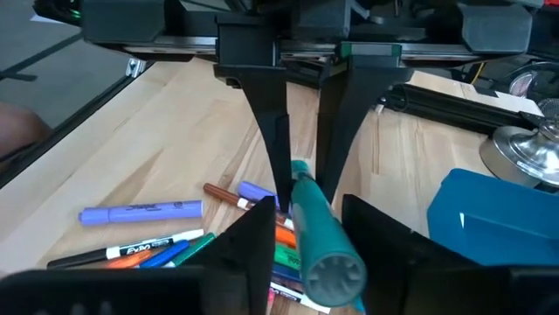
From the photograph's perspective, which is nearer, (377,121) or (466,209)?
(466,209)

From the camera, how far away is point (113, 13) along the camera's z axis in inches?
4.05

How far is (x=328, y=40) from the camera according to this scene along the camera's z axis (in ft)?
0.384

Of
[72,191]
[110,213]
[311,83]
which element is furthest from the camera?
[311,83]

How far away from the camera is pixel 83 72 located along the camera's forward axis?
1772 millimetres

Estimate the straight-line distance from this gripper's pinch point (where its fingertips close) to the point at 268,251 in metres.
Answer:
0.031

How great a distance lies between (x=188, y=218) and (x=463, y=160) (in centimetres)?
42.5

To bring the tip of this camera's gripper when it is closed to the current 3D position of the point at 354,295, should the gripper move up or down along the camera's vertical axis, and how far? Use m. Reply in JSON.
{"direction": "down", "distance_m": 0.019}

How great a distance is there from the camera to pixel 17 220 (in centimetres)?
28.4

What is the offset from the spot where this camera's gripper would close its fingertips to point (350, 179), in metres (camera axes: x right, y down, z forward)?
(0.079, 0.013, 0.280)

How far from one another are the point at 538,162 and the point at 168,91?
58.1 centimetres

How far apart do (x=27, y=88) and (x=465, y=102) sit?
6.957 ft

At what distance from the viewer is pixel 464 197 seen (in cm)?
35.5

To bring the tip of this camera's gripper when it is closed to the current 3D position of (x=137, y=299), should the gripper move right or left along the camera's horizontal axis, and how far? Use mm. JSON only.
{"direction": "left", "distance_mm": 30}

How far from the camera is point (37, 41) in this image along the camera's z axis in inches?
75.86

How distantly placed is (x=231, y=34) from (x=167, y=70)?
445 millimetres

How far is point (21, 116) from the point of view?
532mm

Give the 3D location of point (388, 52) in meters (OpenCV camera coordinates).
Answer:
(0.045, -0.046, 0.122)

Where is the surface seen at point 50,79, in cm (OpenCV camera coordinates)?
(-141.6, -46.9, 168.2)

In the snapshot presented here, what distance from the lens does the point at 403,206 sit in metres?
0.372

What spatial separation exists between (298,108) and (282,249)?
0.870 ft

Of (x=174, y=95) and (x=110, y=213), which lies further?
(x=174, y=95)

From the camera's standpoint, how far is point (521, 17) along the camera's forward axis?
0.110 metres

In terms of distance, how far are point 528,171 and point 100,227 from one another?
0.562 m

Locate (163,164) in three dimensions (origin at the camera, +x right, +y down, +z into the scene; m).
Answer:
(-0.155, 0.010, 0.360)

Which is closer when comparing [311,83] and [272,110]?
[272,110]

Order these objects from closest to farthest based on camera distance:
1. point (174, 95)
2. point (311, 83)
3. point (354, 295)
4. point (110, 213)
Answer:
point (354, 295), point (110, 213), point (174, 95), point (311, 83)
